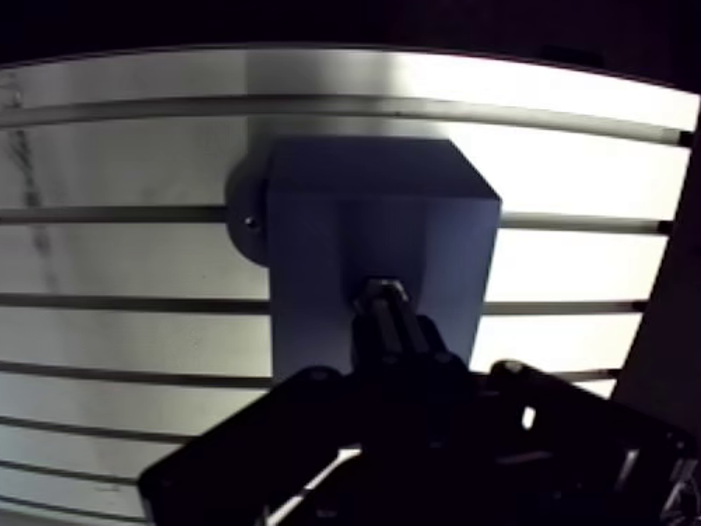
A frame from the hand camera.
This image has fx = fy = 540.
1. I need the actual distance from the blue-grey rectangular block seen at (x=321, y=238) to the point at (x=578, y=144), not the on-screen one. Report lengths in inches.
5.6 inches
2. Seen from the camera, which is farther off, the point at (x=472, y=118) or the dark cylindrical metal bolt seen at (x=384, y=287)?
the point at (x=472, y=118)
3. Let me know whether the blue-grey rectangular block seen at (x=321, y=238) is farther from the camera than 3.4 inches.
yes
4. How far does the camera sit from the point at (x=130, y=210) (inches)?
9.4 inches
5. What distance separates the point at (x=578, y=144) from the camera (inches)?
9.1 inches
